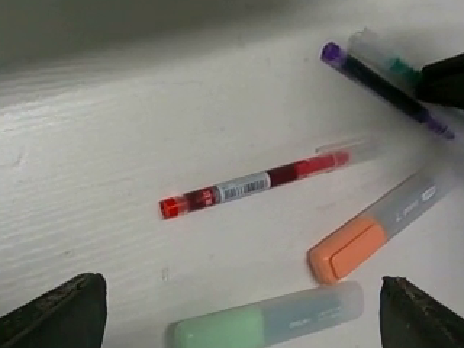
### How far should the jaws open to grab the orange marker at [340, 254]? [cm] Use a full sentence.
From the image, the width of the orange marker at [340, 254] is estimated at 2.2 cm.

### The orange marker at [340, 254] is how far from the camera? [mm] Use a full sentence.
The orange marker at [340, 254] lies at roughly 316 mm from the camera.

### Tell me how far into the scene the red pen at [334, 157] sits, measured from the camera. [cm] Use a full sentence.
The z-distance from the camera to the red pen at [334, 157] is 32.0 cm.

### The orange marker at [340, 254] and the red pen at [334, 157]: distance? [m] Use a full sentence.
The orange marker at [340, 254] and the red pen at [334, 157] are 0.054 m apart.

